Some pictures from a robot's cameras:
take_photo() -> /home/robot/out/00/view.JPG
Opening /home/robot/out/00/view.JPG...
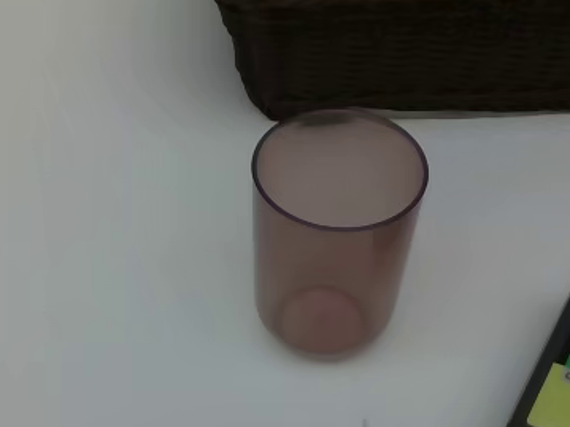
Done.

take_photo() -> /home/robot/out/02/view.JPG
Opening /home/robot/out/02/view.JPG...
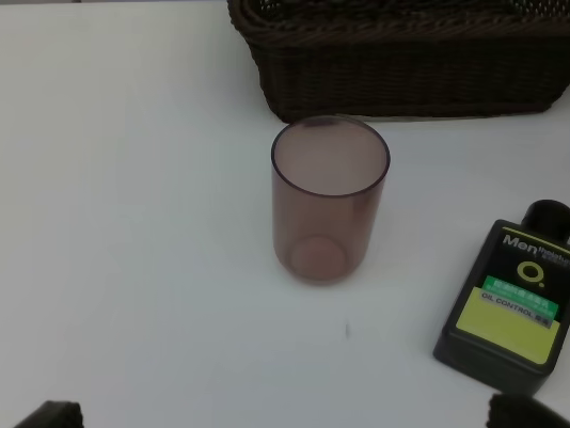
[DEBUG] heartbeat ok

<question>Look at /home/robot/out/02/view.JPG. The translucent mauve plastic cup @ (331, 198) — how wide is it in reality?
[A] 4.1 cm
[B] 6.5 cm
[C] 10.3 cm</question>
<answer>B</answer>
